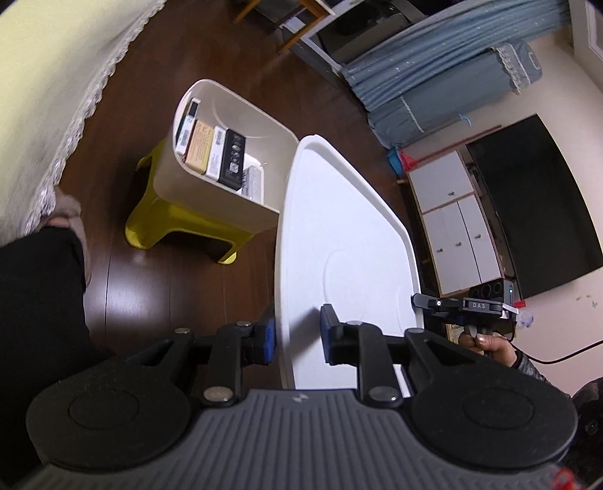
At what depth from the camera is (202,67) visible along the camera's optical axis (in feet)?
2.74

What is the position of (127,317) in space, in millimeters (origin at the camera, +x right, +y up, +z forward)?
(-339, -132, 449)

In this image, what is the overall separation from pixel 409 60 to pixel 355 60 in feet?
1.53

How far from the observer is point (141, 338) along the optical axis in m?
0.46

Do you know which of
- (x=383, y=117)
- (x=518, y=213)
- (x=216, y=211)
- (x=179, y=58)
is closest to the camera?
(x=216, y=211)

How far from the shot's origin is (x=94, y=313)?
0.40 m

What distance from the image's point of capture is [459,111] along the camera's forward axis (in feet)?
5.99

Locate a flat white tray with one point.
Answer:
(339, 226)

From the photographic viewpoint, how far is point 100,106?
0.50m

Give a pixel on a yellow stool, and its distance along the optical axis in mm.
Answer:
(158, 222), 441 mm

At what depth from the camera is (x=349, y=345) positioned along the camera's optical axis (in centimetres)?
10.5

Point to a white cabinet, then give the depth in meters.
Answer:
(460, 226), 1.680 meters

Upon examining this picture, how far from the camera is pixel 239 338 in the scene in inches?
3.61

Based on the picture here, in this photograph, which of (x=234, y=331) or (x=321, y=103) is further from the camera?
(x=321, y=103)

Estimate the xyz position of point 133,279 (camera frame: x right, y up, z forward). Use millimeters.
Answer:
(-343, -62, 485)

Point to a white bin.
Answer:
[170,189]

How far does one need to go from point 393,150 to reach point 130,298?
2.23 m

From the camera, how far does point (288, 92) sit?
4.119ft

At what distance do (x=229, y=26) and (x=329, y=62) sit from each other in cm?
121.4

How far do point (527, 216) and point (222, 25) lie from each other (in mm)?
2134
